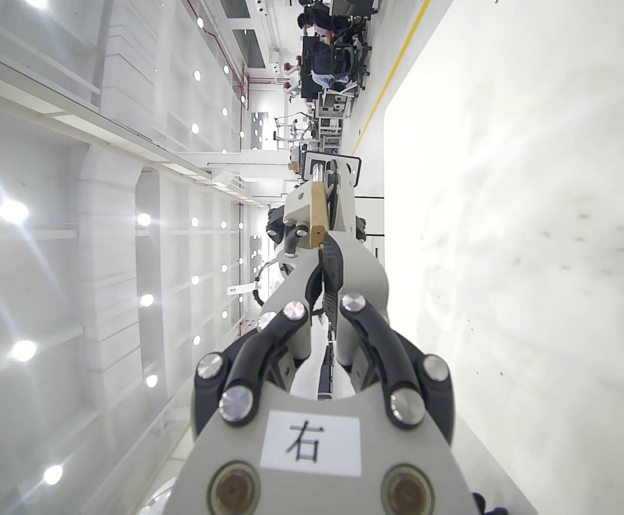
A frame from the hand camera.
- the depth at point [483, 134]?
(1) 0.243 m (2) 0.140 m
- (1)
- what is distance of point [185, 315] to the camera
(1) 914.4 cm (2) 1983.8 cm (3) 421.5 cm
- (3)
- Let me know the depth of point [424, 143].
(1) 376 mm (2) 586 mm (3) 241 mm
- (1)
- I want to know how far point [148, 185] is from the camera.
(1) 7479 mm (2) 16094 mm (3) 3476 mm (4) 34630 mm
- (3)
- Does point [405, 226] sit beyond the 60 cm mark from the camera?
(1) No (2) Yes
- (1)
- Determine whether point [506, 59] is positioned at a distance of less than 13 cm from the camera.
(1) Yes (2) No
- (2)
